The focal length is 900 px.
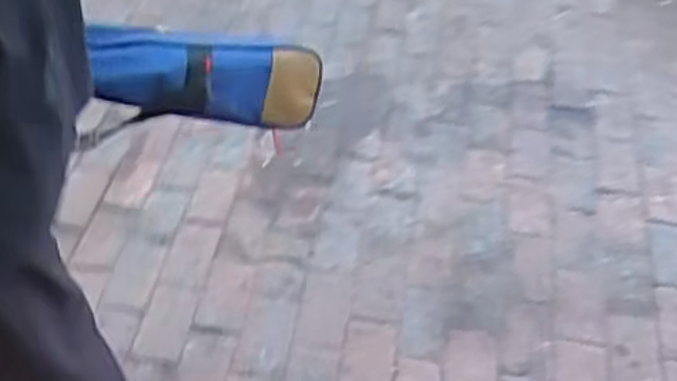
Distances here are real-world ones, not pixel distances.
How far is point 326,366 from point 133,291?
16.96 inches

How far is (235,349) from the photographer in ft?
5.678

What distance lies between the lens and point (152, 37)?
124.6 centimetres

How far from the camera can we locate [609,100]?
7.770 ft

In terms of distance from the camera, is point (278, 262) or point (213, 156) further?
point (213, 156)

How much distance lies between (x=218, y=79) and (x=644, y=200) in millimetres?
1186

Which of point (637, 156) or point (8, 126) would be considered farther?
point (637, 156)

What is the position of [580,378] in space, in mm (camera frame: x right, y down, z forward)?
(443, 351, 1727)

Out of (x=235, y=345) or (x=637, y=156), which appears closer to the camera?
(x=235, y=345)

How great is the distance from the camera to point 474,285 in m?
1.898

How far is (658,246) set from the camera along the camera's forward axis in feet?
6.530

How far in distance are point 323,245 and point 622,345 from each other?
2.038 ft

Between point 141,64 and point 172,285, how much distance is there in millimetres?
730

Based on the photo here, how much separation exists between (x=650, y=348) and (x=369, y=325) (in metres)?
0.523

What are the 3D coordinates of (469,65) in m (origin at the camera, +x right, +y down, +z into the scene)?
(0.333, -0.325, 2.442)

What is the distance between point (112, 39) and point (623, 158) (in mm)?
1404

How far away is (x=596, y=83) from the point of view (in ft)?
7.945

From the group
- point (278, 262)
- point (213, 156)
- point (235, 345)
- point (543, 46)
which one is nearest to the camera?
point (235, 345)

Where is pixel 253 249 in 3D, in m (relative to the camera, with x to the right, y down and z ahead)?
(-0.188, 0.129, 1.963)

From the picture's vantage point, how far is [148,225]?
194.7cm

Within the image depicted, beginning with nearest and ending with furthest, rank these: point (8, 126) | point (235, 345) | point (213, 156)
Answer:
1. point (8, 126)
2. point (235, 345)
3. point (213, 156)

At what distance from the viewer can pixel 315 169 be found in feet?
7.017

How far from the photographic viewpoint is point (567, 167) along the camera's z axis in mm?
2180
